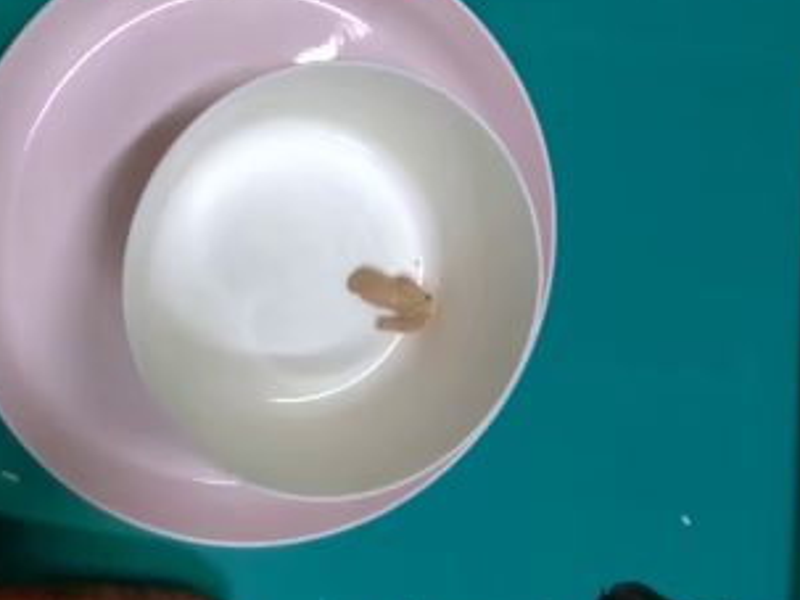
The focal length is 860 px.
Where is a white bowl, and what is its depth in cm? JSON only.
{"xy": [339, 173], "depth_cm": 27.2}
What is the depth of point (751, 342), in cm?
33.3
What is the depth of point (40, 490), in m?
0.27
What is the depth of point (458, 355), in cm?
27.0
